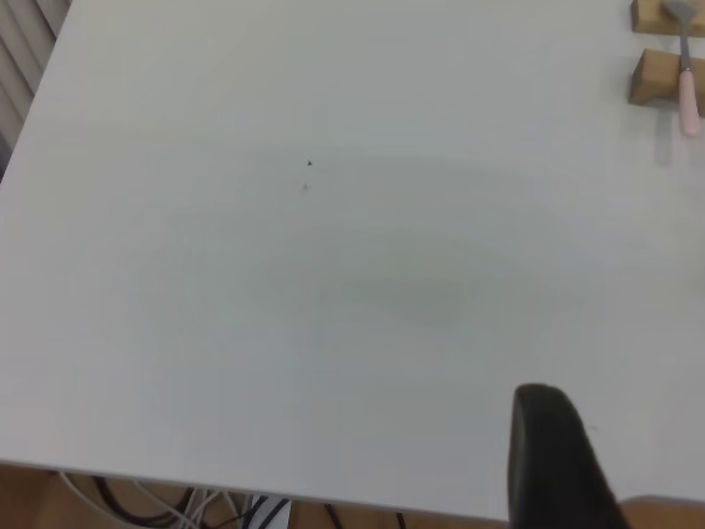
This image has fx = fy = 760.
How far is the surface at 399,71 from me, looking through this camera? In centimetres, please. roughly 58.9 centimetres
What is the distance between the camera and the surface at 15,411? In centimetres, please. roughly 48.0 centimetres
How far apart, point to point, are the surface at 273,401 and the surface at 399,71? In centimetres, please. roughly 27.3 centimetres
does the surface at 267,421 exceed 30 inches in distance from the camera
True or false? false
